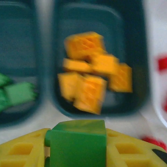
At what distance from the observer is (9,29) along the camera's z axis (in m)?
0.246

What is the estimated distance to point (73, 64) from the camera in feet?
0.760

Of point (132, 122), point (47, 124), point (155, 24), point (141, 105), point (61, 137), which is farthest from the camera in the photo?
point (155, 24)

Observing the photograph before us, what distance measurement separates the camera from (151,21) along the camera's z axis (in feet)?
1.013

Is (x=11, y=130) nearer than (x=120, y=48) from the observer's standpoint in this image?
Yes

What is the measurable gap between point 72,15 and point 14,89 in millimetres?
186

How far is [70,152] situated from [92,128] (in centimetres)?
1.8

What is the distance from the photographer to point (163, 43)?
0.315 meters

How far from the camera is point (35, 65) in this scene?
24.7 cm

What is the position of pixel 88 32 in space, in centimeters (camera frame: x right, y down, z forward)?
(1.1, -10.5, 28.2)

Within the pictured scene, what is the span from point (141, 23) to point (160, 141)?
0.699 feet

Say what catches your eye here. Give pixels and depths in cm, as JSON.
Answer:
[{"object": "green lego", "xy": [78, 143], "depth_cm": 6.8}]

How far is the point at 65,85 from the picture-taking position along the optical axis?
0.224 metres

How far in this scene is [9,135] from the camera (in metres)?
0.223

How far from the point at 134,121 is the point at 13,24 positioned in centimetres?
30.3

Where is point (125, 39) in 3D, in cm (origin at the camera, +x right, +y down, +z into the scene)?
(8.6, -9.0, 28.6)

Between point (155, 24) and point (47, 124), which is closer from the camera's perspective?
point (47, 124)

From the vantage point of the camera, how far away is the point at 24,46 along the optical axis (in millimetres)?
249
